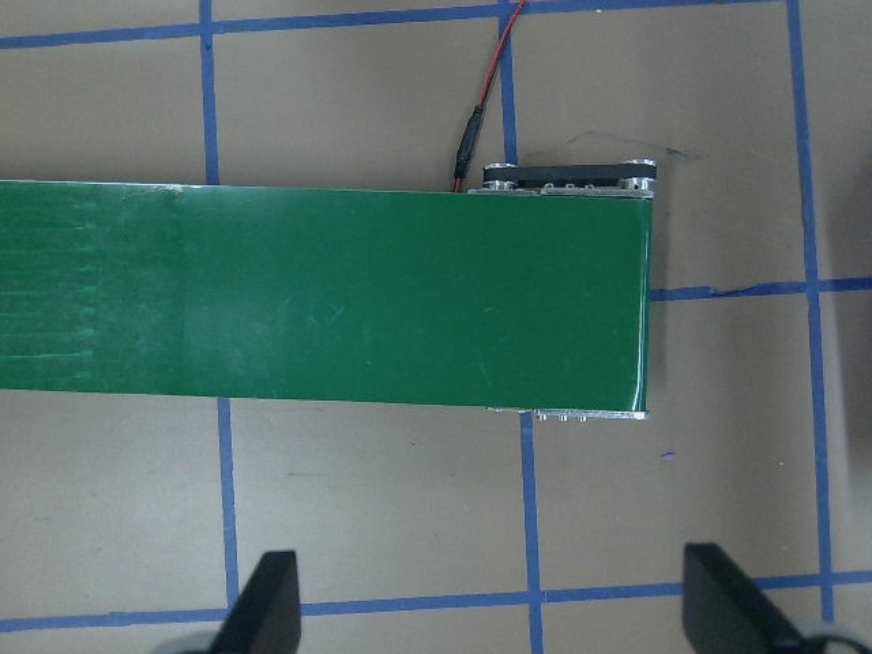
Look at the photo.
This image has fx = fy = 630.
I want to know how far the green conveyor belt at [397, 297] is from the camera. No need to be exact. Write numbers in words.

forty-five centimetres

